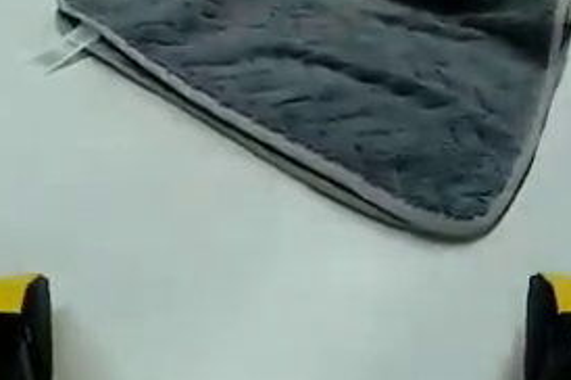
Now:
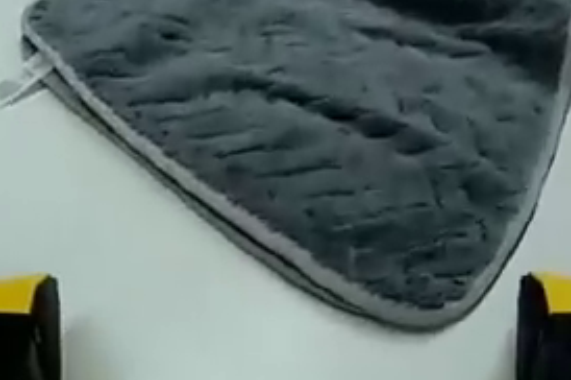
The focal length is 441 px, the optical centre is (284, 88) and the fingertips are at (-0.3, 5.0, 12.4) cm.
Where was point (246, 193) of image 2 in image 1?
[301, 133]
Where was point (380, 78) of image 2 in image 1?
[397, 53]
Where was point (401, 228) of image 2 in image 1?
[432, 159]
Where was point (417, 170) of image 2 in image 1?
[438, 119]
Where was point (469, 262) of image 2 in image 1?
[488, 186]
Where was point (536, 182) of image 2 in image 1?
[534, 134]
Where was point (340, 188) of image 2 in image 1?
[380, 129]
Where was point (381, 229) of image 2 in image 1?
[416, 159]
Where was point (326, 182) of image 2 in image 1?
[367, 125]
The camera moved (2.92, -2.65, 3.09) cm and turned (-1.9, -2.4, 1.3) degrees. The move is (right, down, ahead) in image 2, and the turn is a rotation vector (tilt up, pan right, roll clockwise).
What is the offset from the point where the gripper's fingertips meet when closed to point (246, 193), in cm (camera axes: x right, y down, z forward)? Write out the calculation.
Same point in image 1: (301, 133)
Lens distortion: small
Without the rotation = (301, 133) rotated by (1.9, 2.4, -1.3) degrees = (320, 118)
Disparity in y = 118 − 193 = -75 px
Pixels from centre = 118 − 88 = 30 px
Depth = (focal length × move down − pixels from centre × move ahead) / disparity = (441 × (-2.65) − 30 × 3.09) / (-75) = (-1168.65 − 92.7) / (-75) = -1261.35 / (-75) = 16.8 cm
Right of the camera = (x − centre x) × depth / focal length = (246 − 284) × 16.8 / 441 = -1.4 cm
Down from the camera = (y − centre y) × depth / focal length = (193 − 88) × 16.8 / 441 = 4.0 cm
Offset = (right, down, depth) − fingertips = (-1.4, 4.0, 16.8) − (-0.3, 5.0, 12.4) = (-1.1, -1.0, 4.4) cm
Between the fingers? no
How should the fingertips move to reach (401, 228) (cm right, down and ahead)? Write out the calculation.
Same point in image 1: (432, 159)
Lens distortion: small
Without the rotation = (432, 159) rotated by (1.9, 2.4, -1.3) degrees = (454, 141)
Disparity in y = 141 − 228 = -87 px
Pixels from centre = 141 − 88 = 53 px
Depth = (focal length × move down − pixels from centre × move ahead) / disparity = (441 × (-2.65) − 53 × 3.09) / (-87) = (-1168.65 − 163.77) / (-87) = -1332.42 / (-87) = 15.3 cm
Right of the camera ≈ 4.3 cm
Down from the camera ≈ 5.2 cm
Offset = (right, down, depth) − fingertips = (4.3, 5.2, 15.3) − (-0.3, 5.0, 12.4) = (4.6, 0.2, 2.9) cm
Between the fingers? no
